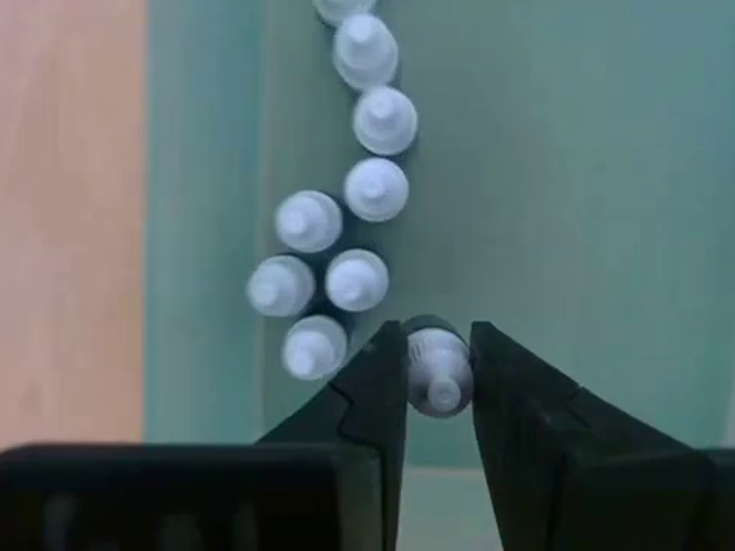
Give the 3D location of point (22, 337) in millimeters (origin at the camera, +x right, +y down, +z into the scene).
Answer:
(-127, 23, 187)

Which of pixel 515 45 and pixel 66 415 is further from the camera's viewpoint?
pixel 66 415

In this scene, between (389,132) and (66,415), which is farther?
(66,415)

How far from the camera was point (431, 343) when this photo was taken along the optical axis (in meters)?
0.099

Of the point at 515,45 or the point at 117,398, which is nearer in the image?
the point at 515,45

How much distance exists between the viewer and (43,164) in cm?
17.9

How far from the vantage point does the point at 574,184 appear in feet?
0.547

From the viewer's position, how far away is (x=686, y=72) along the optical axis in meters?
0.160

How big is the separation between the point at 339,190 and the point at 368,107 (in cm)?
4.7

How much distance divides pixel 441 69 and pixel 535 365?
0.119 m

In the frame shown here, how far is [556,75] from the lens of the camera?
0.537 feet

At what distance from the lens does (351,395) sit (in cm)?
7.2

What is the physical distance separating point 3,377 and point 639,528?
217 mm

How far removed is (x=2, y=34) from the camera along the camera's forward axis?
0.574 ft

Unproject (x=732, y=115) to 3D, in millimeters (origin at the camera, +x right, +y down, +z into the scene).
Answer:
(122, -53, 161)

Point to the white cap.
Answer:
(432, 340)

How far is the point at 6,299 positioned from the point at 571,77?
0.215 m

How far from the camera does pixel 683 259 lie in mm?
167
